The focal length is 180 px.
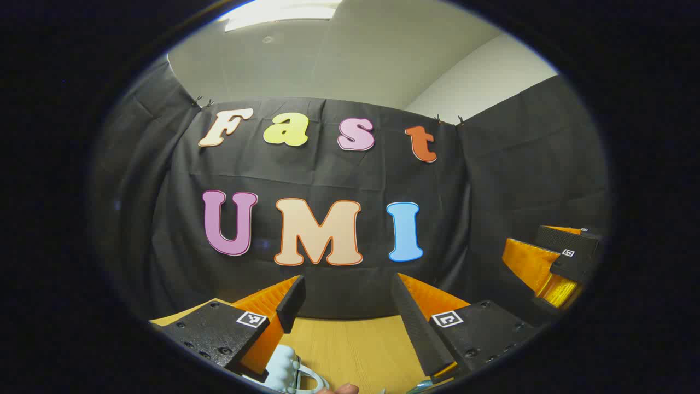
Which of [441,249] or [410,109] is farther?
[410,109]

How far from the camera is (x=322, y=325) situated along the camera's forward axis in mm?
532

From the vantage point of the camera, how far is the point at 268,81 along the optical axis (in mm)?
1817

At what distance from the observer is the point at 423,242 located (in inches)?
27.37

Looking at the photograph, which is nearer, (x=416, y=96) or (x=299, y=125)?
(x=299, y=125)

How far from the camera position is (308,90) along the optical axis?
7.341ft

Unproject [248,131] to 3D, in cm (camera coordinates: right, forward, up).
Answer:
(-49.6, 68.7, 38.8)

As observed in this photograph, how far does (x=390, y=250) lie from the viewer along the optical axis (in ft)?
2.181

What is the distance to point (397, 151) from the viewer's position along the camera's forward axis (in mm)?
809

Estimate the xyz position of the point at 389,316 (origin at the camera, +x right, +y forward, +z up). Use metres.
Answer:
(0.174, 0.601, -0.574)

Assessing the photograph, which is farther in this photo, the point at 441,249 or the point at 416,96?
the point at 416,96

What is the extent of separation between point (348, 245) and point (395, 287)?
524 millimetres

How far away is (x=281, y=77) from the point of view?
1.803 meters

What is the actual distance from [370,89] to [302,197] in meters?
2.418

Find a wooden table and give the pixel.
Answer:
(361, 350)

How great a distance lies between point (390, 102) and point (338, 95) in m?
0.849

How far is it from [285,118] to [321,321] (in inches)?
42.62

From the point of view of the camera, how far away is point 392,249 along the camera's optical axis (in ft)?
2.192
